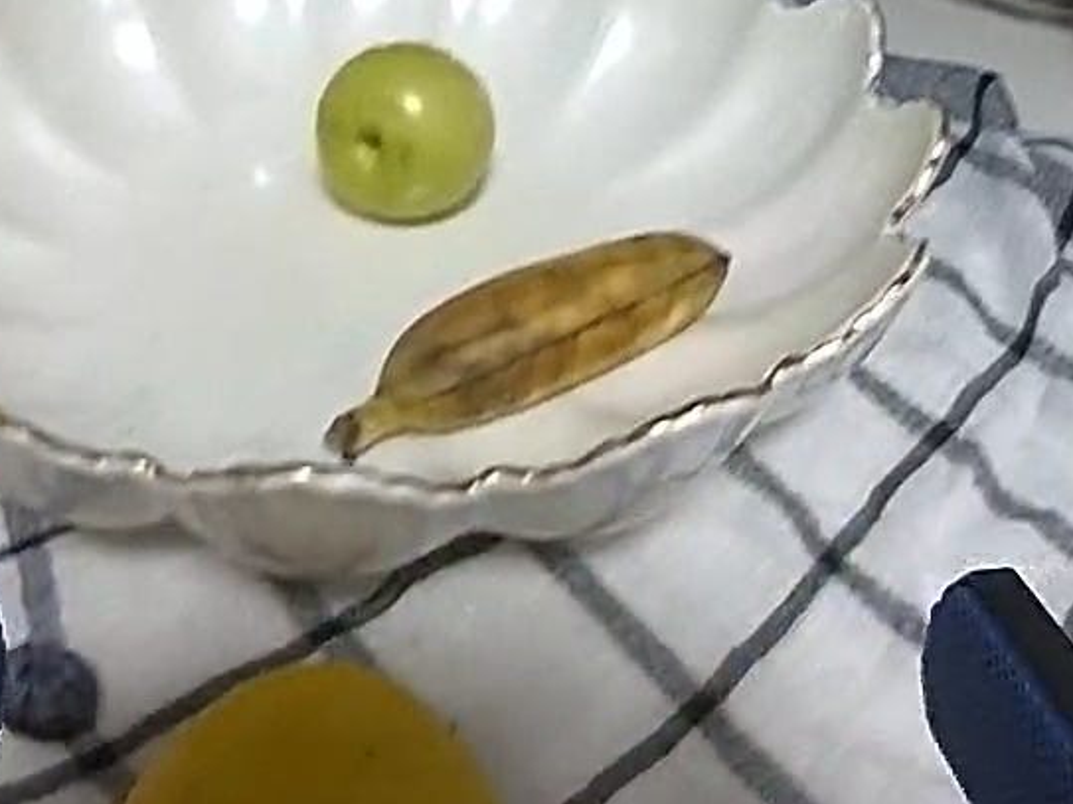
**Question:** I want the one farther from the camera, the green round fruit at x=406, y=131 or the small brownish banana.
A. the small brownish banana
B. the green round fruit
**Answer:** B

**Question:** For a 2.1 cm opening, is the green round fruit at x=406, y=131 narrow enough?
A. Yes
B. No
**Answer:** B

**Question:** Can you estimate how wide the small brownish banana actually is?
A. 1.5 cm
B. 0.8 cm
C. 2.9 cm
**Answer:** C

